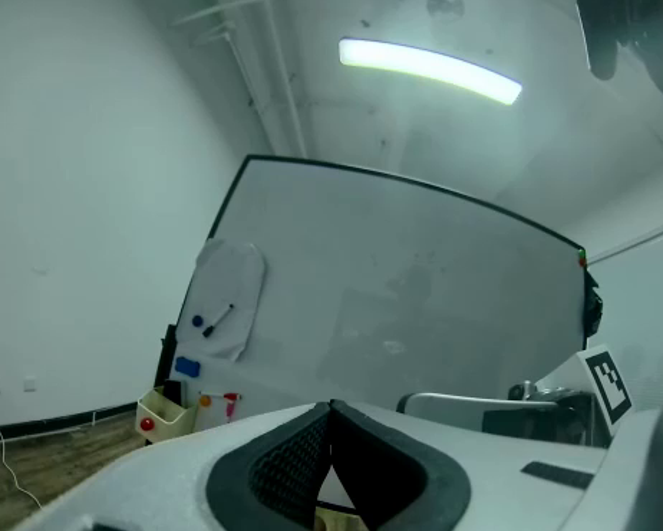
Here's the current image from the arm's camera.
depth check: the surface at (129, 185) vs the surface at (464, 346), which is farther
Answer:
surface at (129, 185)
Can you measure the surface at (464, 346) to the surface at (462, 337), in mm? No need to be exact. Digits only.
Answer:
21
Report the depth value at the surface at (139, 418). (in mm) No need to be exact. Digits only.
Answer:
324
